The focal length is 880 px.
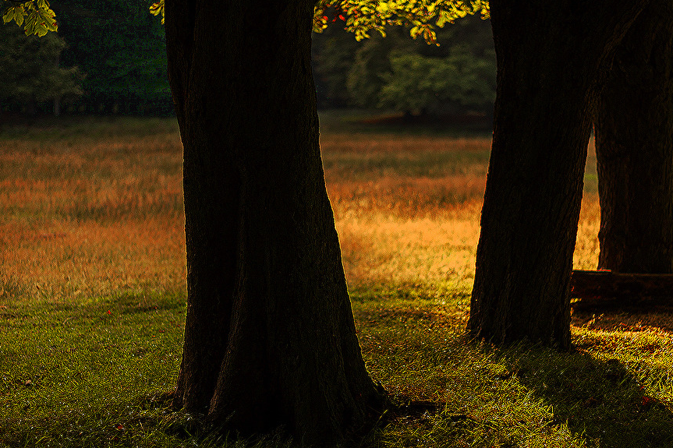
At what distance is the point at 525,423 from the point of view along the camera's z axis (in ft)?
20.1

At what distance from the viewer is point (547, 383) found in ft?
23.1

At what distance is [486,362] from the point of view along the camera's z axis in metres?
7.69

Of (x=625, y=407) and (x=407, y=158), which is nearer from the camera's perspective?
(x=625, y=407)

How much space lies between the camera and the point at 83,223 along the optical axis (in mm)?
21909

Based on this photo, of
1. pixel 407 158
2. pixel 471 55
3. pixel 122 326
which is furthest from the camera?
pixel 471 55

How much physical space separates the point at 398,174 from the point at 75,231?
52.4 ft

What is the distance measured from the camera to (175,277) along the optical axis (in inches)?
593

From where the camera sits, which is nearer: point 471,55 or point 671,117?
point 671,117

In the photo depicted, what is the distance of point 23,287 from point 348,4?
6.95m

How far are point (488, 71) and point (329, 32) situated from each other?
1565 centimetres

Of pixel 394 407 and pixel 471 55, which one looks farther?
pixel 471 55

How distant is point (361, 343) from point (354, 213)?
14.0 meters

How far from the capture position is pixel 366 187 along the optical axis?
2888cm

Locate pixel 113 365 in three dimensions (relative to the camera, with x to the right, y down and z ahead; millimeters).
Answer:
(-2147, 1367, 8559)

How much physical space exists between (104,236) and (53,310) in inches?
277

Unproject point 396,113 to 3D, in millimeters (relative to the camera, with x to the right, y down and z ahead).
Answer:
(5221, -9528, 75654)

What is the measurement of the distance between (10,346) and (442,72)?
57.4 meters

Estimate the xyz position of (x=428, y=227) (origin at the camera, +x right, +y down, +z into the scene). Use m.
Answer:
(2.15, 0.08, 20.29)

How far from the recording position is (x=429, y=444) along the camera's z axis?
18.7 feet

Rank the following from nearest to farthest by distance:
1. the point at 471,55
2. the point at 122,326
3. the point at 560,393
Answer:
the point at 560,393 < the point at 122,326 < the point at 471,55

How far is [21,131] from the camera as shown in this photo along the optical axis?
49.0 metres

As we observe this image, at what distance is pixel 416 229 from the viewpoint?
19965mm
